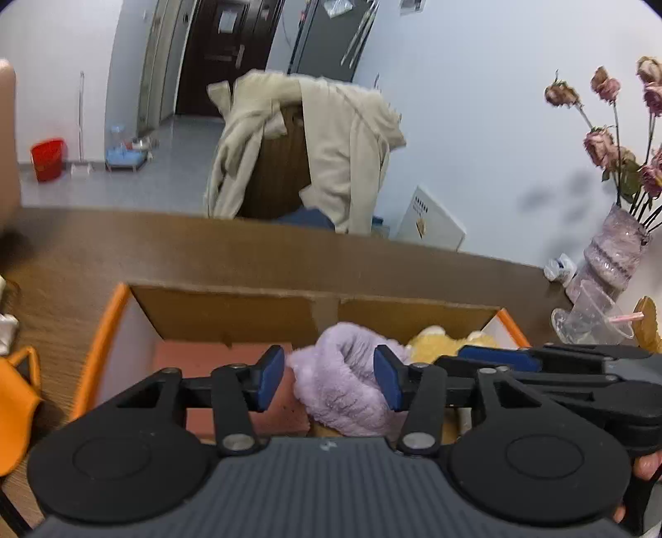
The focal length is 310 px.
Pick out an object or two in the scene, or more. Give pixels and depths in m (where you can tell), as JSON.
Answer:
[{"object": "beige coat", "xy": [338, 141], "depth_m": 0.837}, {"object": "purple plush toy", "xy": [344, 385], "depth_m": 0.166}, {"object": "plastic cup", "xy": [588, 319], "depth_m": 0.363}, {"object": "open cardboard box", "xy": [232, 308], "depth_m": 0.206}, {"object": "pink-brown block", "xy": [215, 364]}]

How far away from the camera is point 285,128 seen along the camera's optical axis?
80.5 centimetres

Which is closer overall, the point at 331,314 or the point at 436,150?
the point at 331,314

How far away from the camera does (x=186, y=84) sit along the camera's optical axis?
332.9 cm

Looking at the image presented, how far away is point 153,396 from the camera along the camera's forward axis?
83 mm

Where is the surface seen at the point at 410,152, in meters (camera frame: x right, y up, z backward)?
(0.415, 0.631, -1.460)

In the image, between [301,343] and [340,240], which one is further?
[340,240]

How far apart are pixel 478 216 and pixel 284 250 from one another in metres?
0.874

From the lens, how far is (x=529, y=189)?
2.528ft

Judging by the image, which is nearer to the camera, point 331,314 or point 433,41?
point 331,314

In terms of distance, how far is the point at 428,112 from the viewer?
1.305 meters

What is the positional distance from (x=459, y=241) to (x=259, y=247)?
0.915m

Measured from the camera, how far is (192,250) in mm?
327

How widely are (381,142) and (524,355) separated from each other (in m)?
0.816

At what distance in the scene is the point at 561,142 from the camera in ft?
2.084

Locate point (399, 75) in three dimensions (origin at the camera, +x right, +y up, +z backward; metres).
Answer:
(0.429, 1.226, -1.567)

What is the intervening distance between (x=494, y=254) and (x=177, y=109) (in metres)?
4.376

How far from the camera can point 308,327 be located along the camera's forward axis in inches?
9.17
